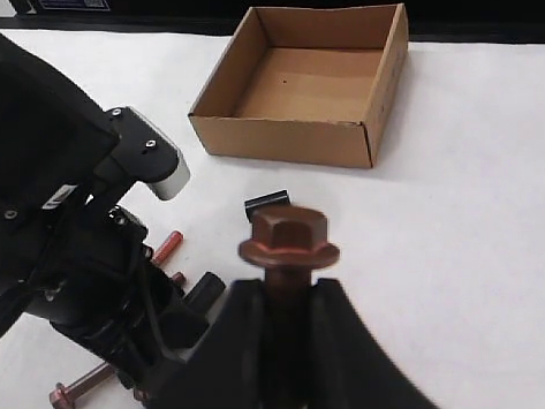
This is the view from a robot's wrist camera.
What's the z-distance of point (429, 307) from the camera (centimeters)? Leave out the unit. Answer: 35.5
Check if point (417, 40) is closer to camera than point (113, 234). Answer yes or no. Answer: no
Estimate the distance between the camera and point (97, 229). I need it in centimeters. Leave out the unit. Answer: 28.1
Point (125, 153) further away than point (475, 172)? Answer yes or no. Answer: no
Tell me the distance from the viewpoint to point (133, 175). I need it in centimeters. Leave out the unit. Answer: 28.1
